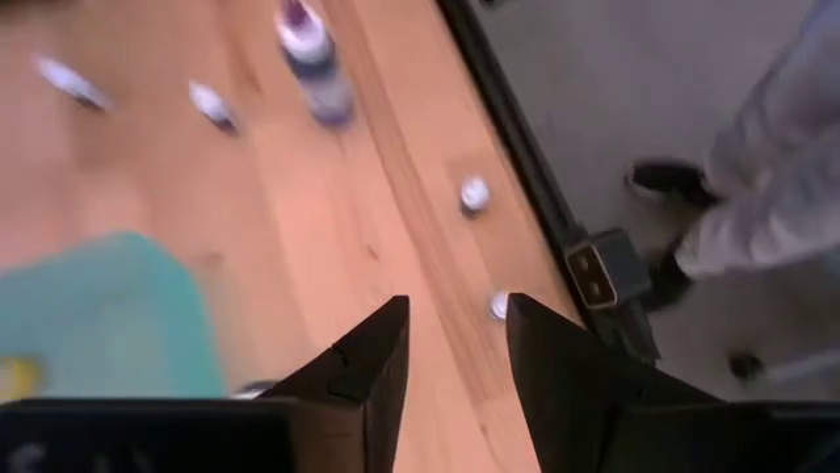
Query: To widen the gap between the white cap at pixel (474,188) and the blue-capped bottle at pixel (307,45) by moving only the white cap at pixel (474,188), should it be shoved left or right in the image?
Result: right
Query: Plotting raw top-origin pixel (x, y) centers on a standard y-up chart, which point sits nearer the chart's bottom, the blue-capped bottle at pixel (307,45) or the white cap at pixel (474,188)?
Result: the blue-capped bottle
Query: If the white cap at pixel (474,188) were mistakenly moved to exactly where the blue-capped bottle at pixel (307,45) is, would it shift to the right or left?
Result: left
